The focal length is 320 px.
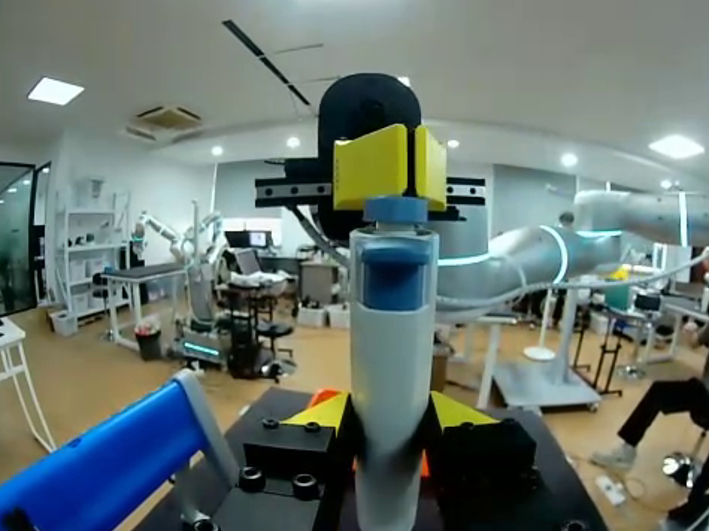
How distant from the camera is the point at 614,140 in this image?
276.1cm

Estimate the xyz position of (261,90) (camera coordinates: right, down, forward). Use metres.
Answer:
(-0.993, -1.803, 2.823)

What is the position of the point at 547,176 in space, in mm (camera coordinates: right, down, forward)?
(3401, -1636, 4770)

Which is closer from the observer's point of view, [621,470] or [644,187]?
[621,470]

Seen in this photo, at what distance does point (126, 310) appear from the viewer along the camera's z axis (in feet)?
12.178

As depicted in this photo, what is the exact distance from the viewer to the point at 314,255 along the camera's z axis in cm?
444.3

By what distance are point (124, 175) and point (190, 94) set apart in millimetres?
2124

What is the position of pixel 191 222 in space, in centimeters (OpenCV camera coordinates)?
(-314.1, -82.4, 550.0)

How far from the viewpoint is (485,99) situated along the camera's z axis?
2718 mm

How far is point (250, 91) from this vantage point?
2825 mm

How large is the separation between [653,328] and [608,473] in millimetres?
2169

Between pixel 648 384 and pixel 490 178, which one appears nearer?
pixel 648 384

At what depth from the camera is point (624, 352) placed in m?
2.666

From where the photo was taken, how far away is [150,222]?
2.261 metres

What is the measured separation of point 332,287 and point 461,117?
2657 millimetres

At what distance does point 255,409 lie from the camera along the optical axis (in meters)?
0.656

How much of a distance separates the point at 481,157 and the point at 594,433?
438.0 cm

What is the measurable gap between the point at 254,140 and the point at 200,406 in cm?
476.2

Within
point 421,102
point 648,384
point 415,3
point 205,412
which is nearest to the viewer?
point 205,412

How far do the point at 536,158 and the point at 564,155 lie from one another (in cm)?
53.0

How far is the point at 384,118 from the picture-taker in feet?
0.613

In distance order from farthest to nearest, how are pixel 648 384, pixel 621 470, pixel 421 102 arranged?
pixel 421 102 → pixel 648 384 → pixel 621 470

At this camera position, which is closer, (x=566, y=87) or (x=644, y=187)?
(x=566, y=87)
